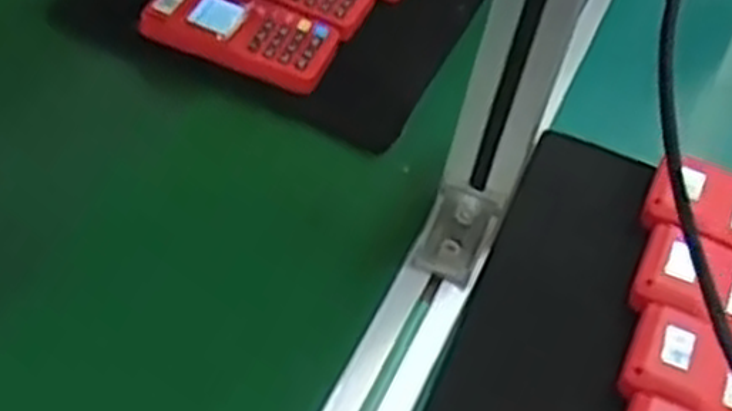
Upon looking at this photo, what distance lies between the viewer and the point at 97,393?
77.9 cm

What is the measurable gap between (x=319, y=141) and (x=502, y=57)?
6.41 inches

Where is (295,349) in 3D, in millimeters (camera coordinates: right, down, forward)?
(-51, 103, 754)

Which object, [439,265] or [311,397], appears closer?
[439,265]

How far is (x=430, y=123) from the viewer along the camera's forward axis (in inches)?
25.31

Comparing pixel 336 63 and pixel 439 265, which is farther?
pixel 336 63

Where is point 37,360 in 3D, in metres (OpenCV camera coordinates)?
(-0.244, 0.115, 0.776)

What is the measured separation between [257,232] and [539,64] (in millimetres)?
508

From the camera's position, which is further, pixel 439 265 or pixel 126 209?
pixel 126 209

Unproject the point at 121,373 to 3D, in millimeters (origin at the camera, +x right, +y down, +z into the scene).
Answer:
(-181, 125, 778)

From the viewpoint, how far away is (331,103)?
27.84 inches

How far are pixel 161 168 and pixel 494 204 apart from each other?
25.1cm

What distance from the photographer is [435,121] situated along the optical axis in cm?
64.0

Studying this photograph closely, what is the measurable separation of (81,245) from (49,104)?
104 millimetres

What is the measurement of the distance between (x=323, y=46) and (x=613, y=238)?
226 millimetres

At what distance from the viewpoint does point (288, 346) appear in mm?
755

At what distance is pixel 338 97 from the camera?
0.712 meters

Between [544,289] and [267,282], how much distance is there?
0.733ft

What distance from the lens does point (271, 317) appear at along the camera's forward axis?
0.753 metres

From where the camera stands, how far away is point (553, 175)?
63.6cm

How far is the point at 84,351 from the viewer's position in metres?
0.777
